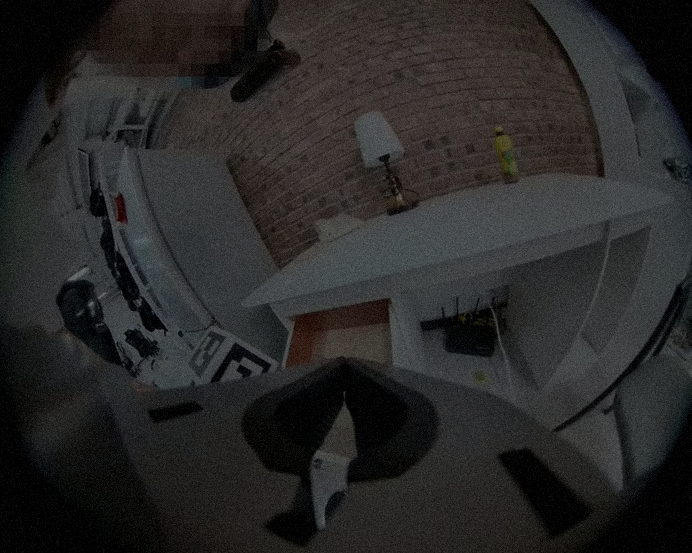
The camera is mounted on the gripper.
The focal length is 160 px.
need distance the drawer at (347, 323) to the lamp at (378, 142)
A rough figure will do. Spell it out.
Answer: Sixty centimetres.
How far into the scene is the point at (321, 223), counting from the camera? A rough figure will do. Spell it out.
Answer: Sixty centimetres.
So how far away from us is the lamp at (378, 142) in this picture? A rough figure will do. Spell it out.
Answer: Forty-five centimetres.
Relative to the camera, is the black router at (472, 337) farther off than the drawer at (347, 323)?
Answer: Yes.
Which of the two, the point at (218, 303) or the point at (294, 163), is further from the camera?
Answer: The point at (294, 163).
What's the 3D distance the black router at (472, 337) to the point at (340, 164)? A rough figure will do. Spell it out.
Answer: One hundred nine centimetres.
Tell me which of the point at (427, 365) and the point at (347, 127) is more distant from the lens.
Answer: The point at (427, 365).
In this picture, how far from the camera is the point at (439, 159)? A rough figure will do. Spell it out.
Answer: Fifty-five centimetres.
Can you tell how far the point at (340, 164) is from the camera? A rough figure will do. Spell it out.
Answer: Sixty-six centimetres.
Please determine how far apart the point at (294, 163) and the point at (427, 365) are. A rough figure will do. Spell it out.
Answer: One hundred twenty-four centimetres.
